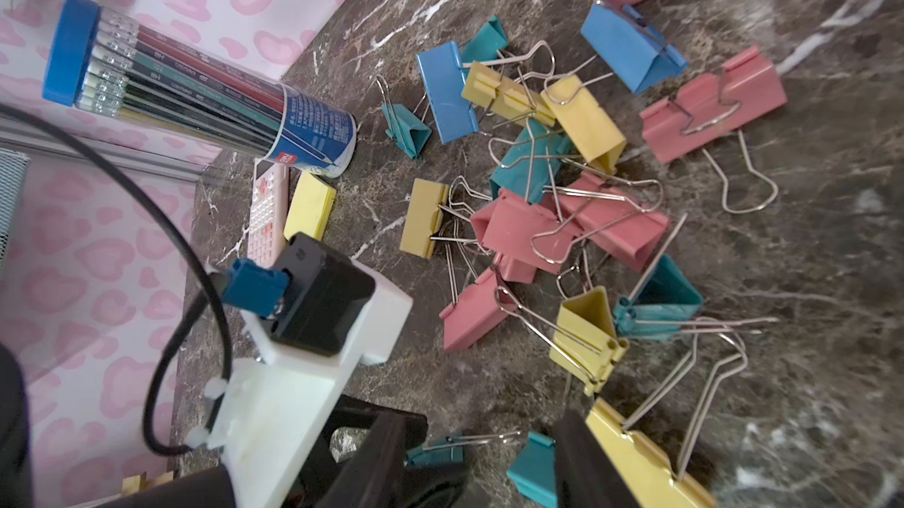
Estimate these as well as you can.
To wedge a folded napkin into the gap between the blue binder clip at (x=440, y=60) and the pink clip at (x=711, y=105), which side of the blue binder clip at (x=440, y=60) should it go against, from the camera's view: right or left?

right

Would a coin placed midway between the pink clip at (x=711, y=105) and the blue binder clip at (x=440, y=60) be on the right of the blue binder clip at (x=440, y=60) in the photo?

yes

